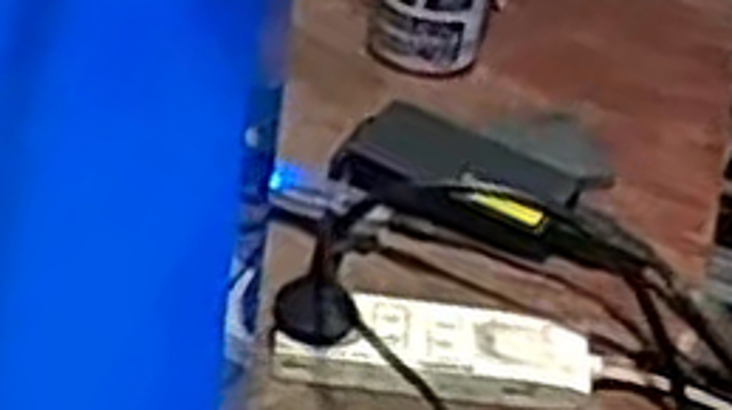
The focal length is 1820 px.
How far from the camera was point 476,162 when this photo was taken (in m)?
0.897

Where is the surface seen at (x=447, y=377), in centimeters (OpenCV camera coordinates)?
(3.7, 7.7, 81.0)

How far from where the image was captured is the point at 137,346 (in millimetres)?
691

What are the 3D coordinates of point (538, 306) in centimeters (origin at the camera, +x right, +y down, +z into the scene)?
(8.4, 5.0, 88.1)

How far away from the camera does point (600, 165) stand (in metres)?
0.973

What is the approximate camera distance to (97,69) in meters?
0.590

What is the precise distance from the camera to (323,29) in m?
1.070

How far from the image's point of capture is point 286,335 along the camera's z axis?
812mm

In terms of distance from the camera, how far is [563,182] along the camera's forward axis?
921mm

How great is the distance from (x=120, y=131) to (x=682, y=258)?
16.15 inches

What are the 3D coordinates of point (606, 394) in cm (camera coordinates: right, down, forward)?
(11.1, 8.7, 83.1)

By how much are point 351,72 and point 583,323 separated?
0.725 ft

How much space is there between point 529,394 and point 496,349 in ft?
0.084

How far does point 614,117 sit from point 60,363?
0.449 m

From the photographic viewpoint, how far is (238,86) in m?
0.602

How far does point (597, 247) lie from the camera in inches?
34.64
